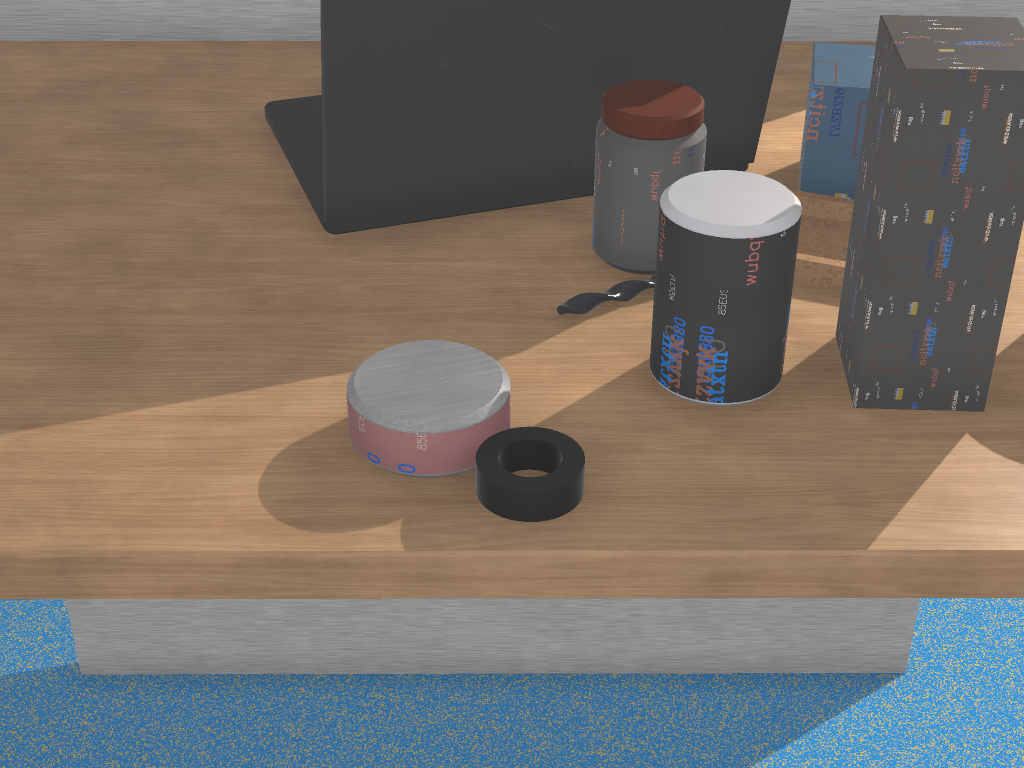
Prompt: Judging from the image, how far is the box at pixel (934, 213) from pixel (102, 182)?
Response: The distance is about 58.2 centimeters.

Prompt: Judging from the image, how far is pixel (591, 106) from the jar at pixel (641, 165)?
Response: The distance is about 10.0 centimeters.

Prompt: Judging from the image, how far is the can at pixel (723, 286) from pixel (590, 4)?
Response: The distance is about 24.3 centimeters.

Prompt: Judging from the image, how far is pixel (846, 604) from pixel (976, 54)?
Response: The distance is about 101.0 centimeters.

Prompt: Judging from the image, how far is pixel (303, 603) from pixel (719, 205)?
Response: The distance is about 98.1 centimeters.

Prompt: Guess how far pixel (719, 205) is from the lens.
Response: About 79.2 centimeters.

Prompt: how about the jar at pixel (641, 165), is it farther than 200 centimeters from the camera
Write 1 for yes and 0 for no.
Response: 0

